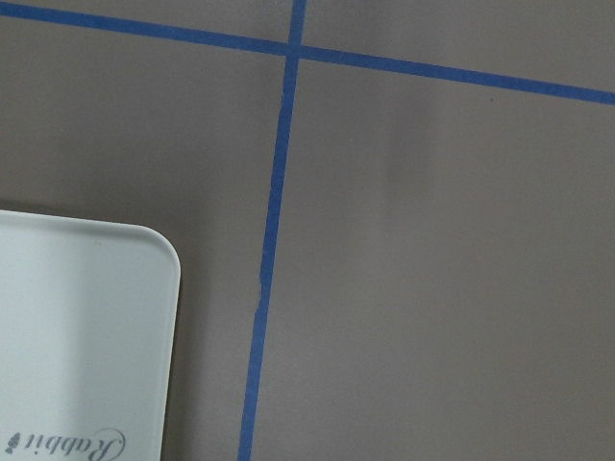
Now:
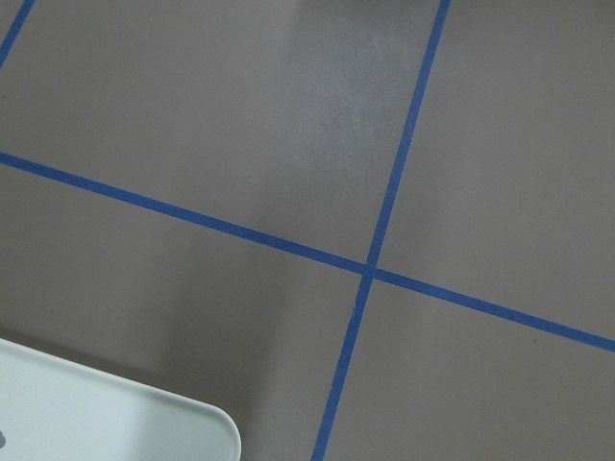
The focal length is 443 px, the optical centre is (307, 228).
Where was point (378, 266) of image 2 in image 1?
[302, 43]
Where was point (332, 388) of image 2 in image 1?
[271, 189]
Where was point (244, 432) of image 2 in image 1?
[184, 253]
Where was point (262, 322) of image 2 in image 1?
[179, 129]
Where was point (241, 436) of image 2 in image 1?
[179, 255]
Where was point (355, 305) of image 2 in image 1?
[283, 94]
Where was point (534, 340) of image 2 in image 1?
[490, 101]
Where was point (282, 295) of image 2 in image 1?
[196, 94]
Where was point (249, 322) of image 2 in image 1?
[163, 131]
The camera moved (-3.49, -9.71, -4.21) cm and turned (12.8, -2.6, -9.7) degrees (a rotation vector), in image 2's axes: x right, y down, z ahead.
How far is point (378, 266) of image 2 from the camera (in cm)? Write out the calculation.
Match in image 1: (302, 43)
Lens distortion: small
Corrected for the turn = (302, 43) rotated by (-12.8, 2.6, 9.7) degrees = (343, 154)
Disparity in y = 154 - 266 = -112 px
Pixels from centre = 154 - 228 = -74 px
Depth = (focal length · move down - pixels from centre · move ahead) / disparity = (443 · (-9.71) - (-74) · (-4.21)) / (-112) = (-4301.53 - 311.54) / (-112) = -4613.07 / (-112) = 41.2 cm
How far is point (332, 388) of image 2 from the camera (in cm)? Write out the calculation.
Match in image 1: (271, 189)
Lens distortion: small
Corrected for the turn = (271, 189) rotated by (-12.8, 2.6, 9.7) degrees = (290, 284)
Disparity in y = 284 - 388 = -104 px
Pixels from centre = 284 - 228 = 56 px
Depth = (focal length · move down - pixels from centre · move ahead) / disparity = (443 · (-9.71) - 56 · (-4.21)) / (-104) = (-4301.53 - (-235.76)) / (-104) = -4065.77 / (-104) = 39.1 cm
